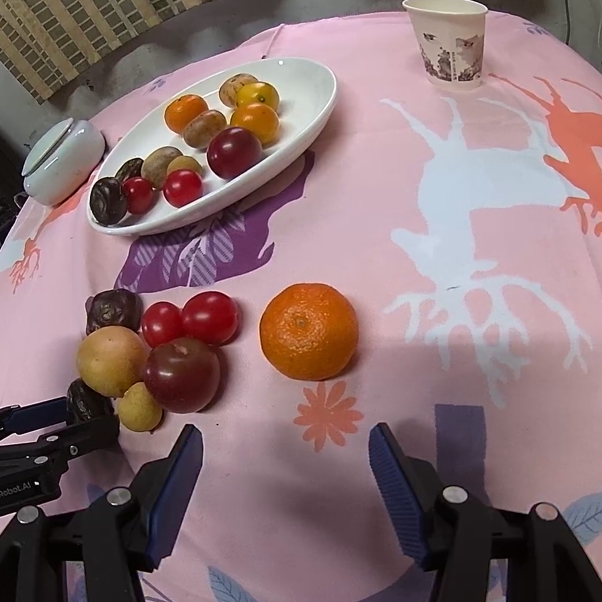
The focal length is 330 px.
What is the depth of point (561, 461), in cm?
10.6
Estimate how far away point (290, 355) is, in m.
0.143
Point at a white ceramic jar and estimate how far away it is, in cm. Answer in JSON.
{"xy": [70, 149], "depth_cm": 31.4}
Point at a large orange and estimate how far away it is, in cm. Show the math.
Position in the image: (308, 328)
Edges: (259, 332), (357, 332)
Size in the image = 357 − 259 = 98 px
True size ≈ 4.4 cm
Distance from the camera = focal length × true size ÷ size in the image = 330 × 4.4 ÷ 98 = 14.8 cm
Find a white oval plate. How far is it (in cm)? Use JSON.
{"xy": [305, 85], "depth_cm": 24.2}
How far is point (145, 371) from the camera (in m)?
0.158
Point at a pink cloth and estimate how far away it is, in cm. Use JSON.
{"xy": [522, 252], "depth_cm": 14.2}
